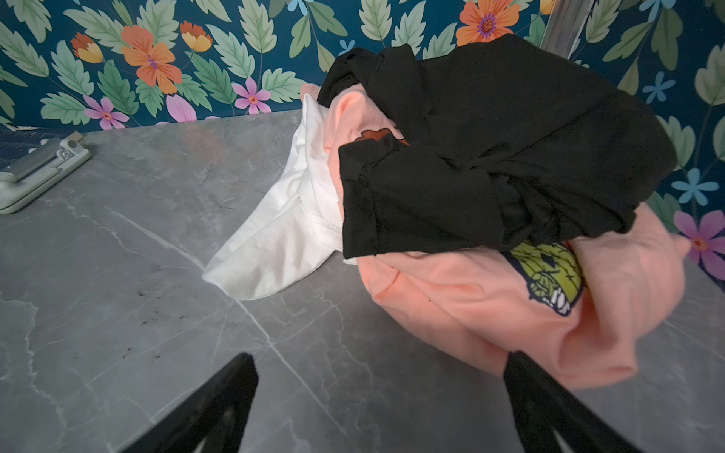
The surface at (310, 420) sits 15 cm from the camera.
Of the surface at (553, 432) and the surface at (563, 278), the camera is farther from the surface at (563, 278).
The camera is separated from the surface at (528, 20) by 37 cm.
